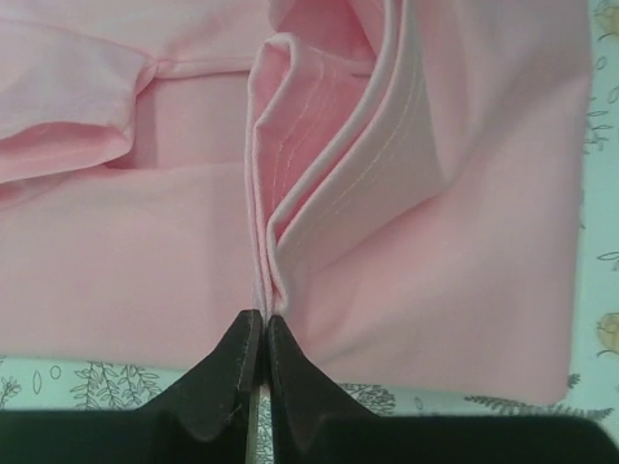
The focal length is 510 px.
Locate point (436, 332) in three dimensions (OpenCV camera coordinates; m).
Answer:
(0.055, 0.044, 0.222)

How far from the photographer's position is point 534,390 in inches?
8.87

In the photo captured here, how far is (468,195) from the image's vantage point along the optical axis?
22.7 cm

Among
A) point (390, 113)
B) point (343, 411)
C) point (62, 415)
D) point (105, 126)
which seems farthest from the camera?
point (105, 126)

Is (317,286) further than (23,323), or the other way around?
(23,323)

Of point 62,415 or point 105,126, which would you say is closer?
point 62,415

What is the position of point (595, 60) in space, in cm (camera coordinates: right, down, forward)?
(12.7, -7.6, 24.1)

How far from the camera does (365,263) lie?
0.723 feet

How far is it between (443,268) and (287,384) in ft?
0.484

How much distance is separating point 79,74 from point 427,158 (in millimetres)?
174

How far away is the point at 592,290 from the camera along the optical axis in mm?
230

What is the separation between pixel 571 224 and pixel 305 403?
0.192m

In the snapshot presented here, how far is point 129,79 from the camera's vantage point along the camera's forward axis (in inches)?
9.43

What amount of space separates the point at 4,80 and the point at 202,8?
0.110 m

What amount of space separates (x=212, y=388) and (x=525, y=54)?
8.06 inches

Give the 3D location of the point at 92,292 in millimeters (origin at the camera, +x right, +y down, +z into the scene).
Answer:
(-107, 30, 241)

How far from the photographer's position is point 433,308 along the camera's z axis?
0.222 metres

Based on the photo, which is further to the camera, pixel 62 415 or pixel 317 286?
pixel 317 286

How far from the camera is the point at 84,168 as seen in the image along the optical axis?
0.812 feet

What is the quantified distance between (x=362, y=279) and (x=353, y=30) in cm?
9.9

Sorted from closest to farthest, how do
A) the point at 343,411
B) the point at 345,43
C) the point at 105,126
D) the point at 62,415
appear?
the point at 62,415 → the point at 343,411 → the point at 345,43 → the point at 105,126

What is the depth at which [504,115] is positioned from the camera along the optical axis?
0.746 feet

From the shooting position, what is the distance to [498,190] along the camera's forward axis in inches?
9.02
